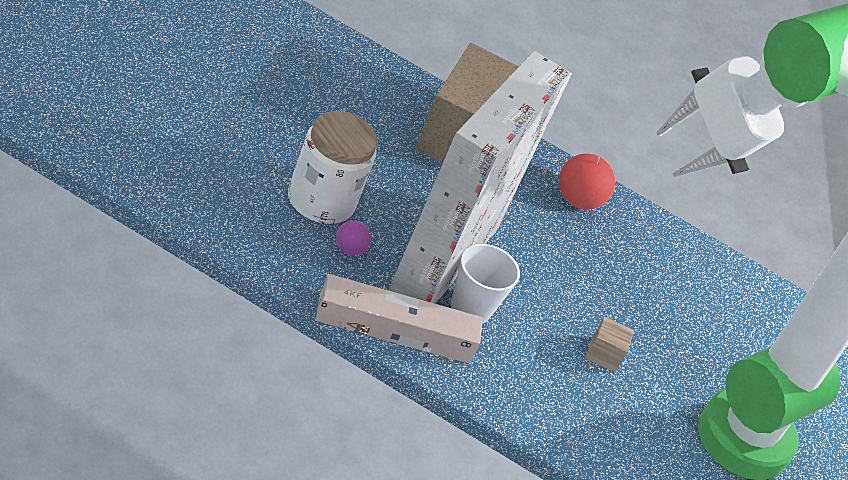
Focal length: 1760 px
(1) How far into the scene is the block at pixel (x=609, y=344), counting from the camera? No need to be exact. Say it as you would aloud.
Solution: two hundred fourteen centimetres
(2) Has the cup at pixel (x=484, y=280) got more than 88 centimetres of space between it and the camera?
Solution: yes
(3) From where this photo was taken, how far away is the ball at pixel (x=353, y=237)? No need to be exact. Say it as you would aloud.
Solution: two hundred fourteen centimetres
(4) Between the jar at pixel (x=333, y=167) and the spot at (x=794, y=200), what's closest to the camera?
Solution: the jar at pixel (x=333, y=167)
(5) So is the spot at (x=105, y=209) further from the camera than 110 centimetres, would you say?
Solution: yes
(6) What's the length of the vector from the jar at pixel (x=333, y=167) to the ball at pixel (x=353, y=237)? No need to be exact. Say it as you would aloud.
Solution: nine centimetres
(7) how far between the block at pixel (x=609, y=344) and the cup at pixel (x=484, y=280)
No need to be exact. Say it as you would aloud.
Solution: seventeen centimetres
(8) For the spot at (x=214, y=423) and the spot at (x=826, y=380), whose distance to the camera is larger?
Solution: the spot at (x=214, y=423)
